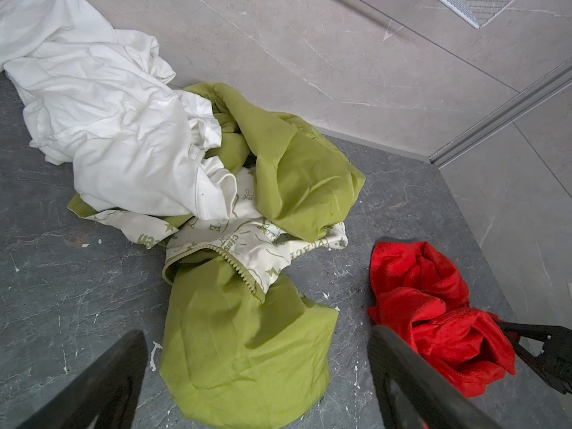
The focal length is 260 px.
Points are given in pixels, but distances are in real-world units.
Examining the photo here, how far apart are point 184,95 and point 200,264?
0.223m

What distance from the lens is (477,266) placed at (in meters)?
0.663

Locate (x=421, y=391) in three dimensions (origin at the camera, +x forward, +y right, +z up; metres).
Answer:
(0.074, 0.035, -0.043)

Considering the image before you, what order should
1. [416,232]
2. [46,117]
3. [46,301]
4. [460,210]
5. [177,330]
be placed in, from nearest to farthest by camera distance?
[177,330] < [46,301] < [46,117] < [416,232] < [460,210]

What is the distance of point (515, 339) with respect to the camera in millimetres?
432

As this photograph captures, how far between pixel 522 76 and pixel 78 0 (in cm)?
89.1

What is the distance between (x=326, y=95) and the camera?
22.05 inches

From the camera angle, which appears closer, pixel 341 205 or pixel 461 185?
pixel 341 205

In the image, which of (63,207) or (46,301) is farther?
(63,207)

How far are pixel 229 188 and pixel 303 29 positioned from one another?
12.88 inches

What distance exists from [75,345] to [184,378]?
0.418 feet

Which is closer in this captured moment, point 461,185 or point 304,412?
point 304,412

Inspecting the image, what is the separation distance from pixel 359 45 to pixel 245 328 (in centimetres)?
49.3

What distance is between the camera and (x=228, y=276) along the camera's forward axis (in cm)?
22.9

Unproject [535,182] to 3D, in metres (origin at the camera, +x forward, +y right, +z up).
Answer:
(0.668, 0.581, 0.073)

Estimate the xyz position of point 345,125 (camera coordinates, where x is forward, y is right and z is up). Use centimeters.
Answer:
(64.7, 14.4, 20.8)

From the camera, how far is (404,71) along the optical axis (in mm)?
547

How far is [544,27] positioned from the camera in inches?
21.36

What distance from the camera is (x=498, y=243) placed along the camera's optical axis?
719 mm

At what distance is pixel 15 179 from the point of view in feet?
0.852

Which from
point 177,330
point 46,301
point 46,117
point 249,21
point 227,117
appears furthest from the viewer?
point 249,21

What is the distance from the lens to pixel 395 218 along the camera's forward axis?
1.941ft

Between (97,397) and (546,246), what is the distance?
0.857 m
